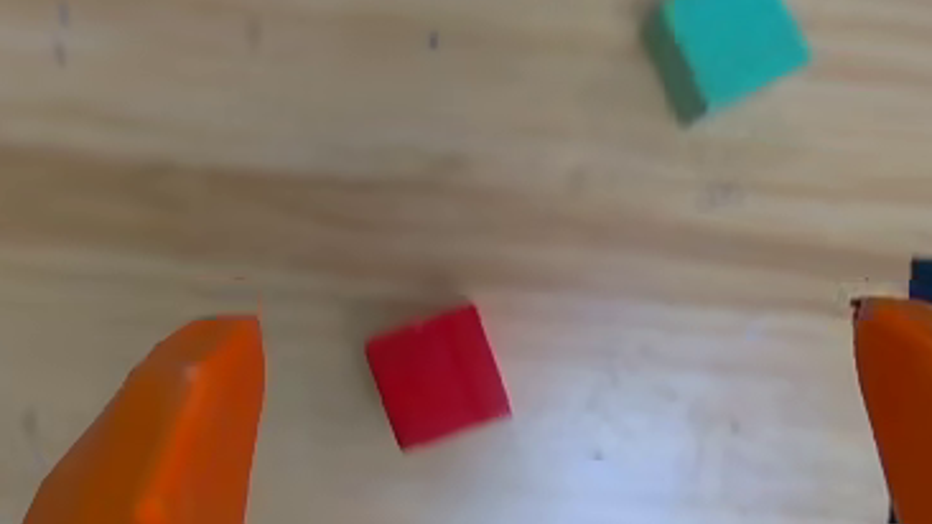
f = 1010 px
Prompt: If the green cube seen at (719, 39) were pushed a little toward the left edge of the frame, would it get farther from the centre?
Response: no

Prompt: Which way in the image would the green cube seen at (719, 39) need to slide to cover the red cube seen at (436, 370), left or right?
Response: left

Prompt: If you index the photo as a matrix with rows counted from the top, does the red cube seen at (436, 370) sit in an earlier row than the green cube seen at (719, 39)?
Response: no

